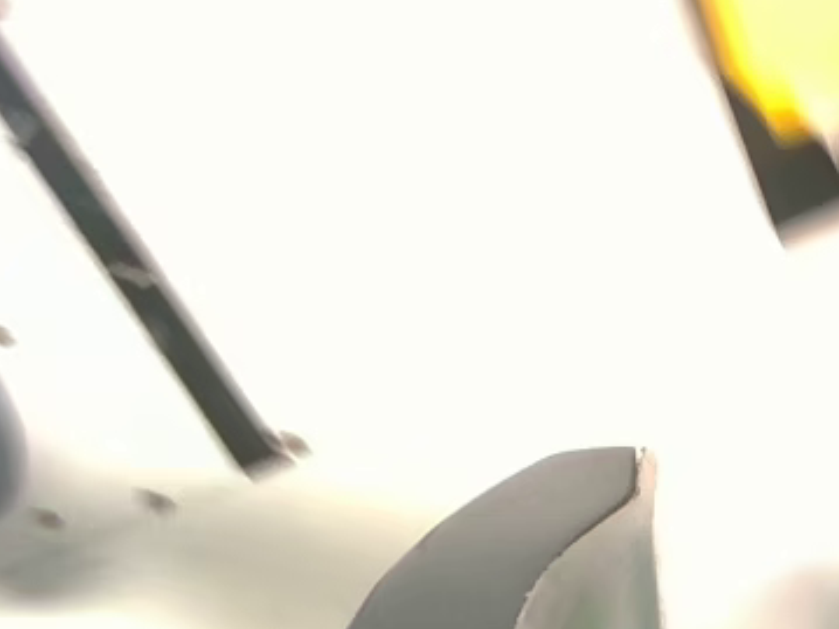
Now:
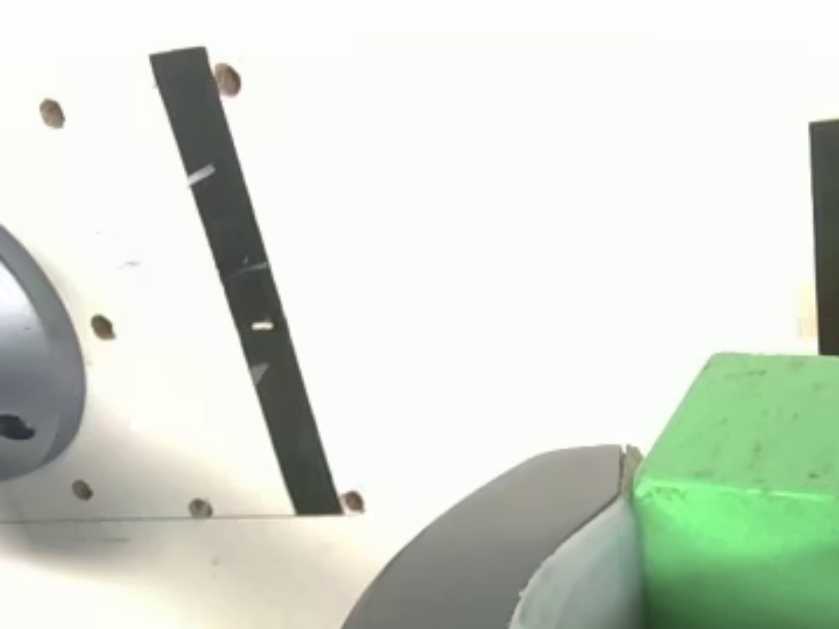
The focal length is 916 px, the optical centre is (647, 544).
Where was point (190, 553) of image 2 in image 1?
[169, 556]
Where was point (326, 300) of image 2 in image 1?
[189, 229]
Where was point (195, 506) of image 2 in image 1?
[156, 503]
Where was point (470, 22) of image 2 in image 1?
out of view
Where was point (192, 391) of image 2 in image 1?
[106, 379]
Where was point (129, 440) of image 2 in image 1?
[73, 454]
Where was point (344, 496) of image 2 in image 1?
[287, 445]
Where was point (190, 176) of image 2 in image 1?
[17, 133]
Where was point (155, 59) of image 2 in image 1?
out of view
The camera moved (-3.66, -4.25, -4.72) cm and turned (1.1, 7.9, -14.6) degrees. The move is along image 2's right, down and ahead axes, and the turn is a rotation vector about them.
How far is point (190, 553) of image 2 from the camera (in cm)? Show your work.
In image 1: (169, 556)
Lens distortion: small
With the camera's turn undone = (169, 556) rotated by (-1.1, -7.9, 14.6) degrees = (8, 427)
Parallax in x = 8 − 190 = -182 px
Pixels from centre = 8 − 647 = -639 px
Depth = (focal length × move right − pixels from centre × move ahead) ÷ parallax = (916 × (-3.66) − (-639) × (-4.72)) ÷ (-182) = (-3352.56 − 3016.08) ÷ (-182) = -6368.64 ÷ (-182) = 35.0 cm
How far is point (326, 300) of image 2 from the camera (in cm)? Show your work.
In image 1: (189, 229)
Lens distortion: small
With the camera's turn undone = (189, 229) rotated by (-1.1, -7.9, 14.6) degrees = (127, 96)
Parallax in y = 96 − 300 = -204 px
Pixels from centre = 96 − 544 = -448 px
Depth = (focal length × move down − pixels from centre × move ahead) ÷ parallax = (916 × (-4.25) − (-448) × (-4.72)) ÷ (-204) = (-3893 − 2114.56) ÷ (-204) = -6007.56 ÷ (-204) = 29.4 cm
